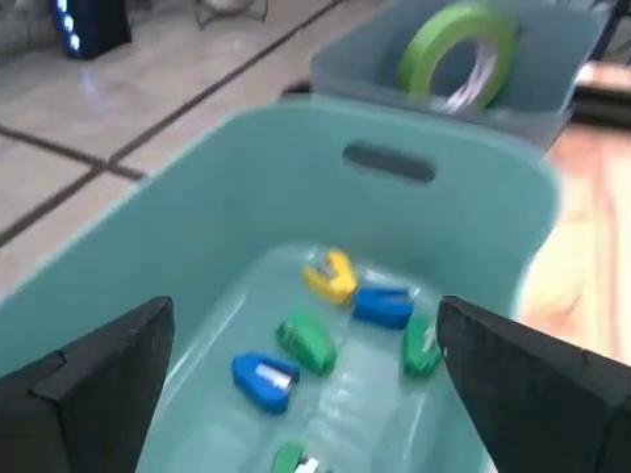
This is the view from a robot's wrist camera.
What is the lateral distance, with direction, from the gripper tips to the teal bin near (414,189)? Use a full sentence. Taken left-right from the claw, the teal bin near (414,189) is located 8.1 cm right.
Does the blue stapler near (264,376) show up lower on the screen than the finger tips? Yes.
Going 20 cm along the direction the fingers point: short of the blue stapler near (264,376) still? No.
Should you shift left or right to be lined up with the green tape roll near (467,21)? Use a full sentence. The side of the gripper that the green tape roll near (467,21) is on is the right.
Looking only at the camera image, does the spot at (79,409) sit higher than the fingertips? No.
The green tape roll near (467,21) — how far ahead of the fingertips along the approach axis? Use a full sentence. Along where the gripper points, the separation between its tips and the green tape roll near (467,21) is 34.1 cm.
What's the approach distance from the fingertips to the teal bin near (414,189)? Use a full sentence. The gripper's remaining advance to be level with the teal bin near (414,189) is 16.8 cm.
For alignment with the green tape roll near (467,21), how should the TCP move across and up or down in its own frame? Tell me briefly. It's 17.2 cm right and 11.3 cm up.
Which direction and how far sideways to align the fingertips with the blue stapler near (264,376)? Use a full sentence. Lining my fingers up with the blue stapler near (264,376) takes a sideways move of 1.3 cm left.
